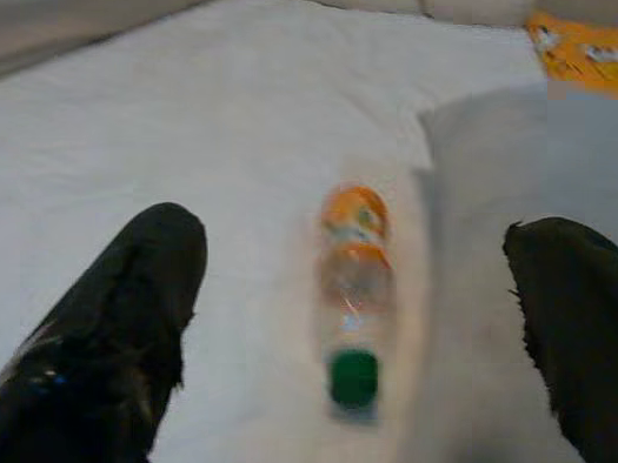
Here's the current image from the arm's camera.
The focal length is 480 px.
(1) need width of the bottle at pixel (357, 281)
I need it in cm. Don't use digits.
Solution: Five centimetres
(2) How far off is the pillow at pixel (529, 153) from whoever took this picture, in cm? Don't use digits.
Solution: Twenty-eight centimetres
